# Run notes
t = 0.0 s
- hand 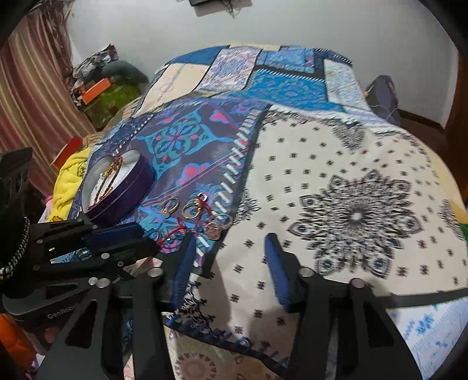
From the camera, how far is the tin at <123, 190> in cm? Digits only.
16.7
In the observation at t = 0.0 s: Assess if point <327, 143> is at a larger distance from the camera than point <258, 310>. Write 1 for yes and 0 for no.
1
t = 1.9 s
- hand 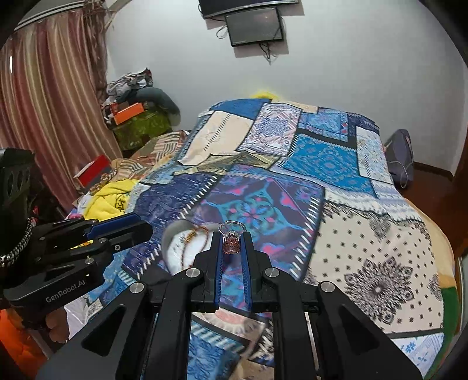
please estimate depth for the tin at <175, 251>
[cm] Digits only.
23.6
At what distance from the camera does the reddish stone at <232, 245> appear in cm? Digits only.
12.4
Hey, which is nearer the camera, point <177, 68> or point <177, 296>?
point <177, 296>
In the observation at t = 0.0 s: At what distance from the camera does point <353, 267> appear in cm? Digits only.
8.4
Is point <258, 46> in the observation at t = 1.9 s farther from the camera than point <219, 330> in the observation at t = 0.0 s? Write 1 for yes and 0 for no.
1
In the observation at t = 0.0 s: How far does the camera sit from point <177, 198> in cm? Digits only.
18.7
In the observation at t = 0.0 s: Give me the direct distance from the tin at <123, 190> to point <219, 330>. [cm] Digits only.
16.0
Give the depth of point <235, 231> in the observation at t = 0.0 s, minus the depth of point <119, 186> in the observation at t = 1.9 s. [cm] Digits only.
-38.4
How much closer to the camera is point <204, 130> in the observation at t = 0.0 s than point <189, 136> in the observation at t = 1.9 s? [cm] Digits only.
44.0
